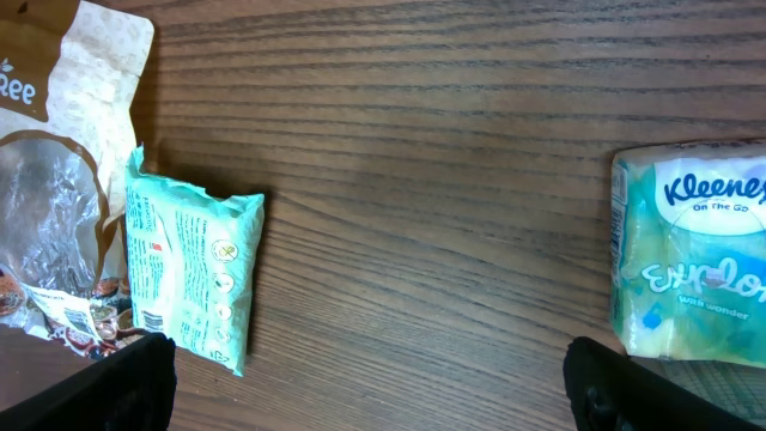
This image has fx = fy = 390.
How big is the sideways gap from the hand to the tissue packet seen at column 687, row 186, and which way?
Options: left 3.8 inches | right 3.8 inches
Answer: right 3.8 inches
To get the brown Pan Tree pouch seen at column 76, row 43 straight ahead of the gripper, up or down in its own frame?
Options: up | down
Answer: up
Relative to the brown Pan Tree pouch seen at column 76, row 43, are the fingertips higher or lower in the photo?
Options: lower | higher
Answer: lower
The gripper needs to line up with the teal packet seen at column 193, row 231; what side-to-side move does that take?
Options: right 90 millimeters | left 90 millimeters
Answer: left 90 millimeters
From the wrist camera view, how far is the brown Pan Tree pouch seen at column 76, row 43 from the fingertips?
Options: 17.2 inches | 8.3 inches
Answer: 8.3 inches
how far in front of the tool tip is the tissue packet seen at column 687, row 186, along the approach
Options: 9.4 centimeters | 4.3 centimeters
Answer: 4.3 centimeters
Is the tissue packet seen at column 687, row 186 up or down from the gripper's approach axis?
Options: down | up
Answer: up
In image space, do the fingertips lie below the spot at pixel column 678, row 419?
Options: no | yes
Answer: no
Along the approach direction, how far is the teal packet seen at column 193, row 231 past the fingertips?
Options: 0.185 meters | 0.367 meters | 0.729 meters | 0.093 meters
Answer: 0.093 meters
